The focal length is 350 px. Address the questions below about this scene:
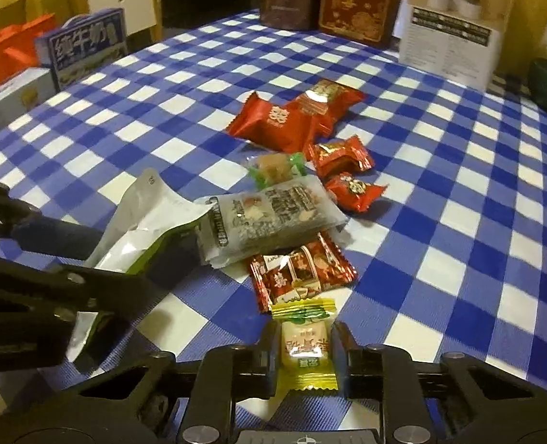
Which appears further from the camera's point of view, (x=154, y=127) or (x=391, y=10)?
(x=391, y=10)

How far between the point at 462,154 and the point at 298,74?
0.685 feet

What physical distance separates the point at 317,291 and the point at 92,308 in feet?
0.37

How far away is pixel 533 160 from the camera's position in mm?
293

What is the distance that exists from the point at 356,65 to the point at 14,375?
0.47 meters

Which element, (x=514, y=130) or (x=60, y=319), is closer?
(x=60, y=319)

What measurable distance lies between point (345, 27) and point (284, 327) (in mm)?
508

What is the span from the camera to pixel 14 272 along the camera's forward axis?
94mm

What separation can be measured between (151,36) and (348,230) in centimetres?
151.5

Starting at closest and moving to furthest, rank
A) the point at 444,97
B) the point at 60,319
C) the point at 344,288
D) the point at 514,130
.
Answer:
the point at 60,319 < the point at 344,288 < the point at 514,130 < the point at 444,97

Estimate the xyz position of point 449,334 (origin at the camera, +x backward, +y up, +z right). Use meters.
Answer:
(-0.166, -0.058, 0.092)

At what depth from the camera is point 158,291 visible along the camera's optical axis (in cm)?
18.7

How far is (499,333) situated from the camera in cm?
16.4

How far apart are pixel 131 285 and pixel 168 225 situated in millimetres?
37

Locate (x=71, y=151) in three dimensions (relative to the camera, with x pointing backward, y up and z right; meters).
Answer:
(-0.282, 0.065, -0.181)

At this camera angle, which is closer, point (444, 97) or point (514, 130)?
point (514, 130)

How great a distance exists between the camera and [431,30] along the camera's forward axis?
0.40 metres

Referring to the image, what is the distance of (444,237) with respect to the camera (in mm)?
216

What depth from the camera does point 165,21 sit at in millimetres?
870

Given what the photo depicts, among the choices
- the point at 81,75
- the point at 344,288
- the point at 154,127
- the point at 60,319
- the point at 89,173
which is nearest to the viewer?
the point at 60,319

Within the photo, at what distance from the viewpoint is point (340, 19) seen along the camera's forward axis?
493mm

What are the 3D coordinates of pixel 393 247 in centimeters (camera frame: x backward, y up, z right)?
(-21.0, -1.5, 7.3)

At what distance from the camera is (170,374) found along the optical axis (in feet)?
0.27
